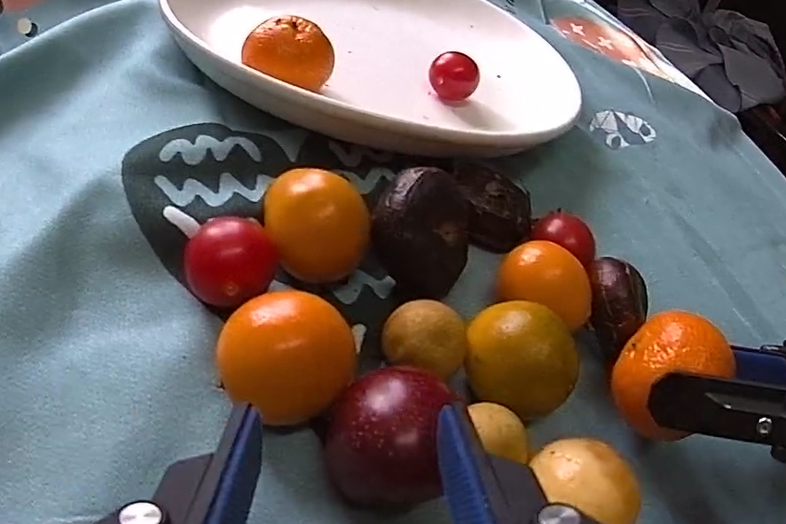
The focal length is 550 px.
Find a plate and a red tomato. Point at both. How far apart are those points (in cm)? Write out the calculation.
Plate: at (389, 19), depth ≈ 36.0 cm
Red tomato: at (231, 260), depth ≈ 16.6 cm
Difference in the image plane ≈ 19.1 cm
Depth difference = 36.0 − 16.6 = 19.4 cm
Straight-line distance = √(difference in the image plane² + depth difference²) = √(19.1² + 19.4²) = 27.2 cm
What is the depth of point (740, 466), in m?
0.179
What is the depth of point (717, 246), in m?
0.280
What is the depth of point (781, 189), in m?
0.393
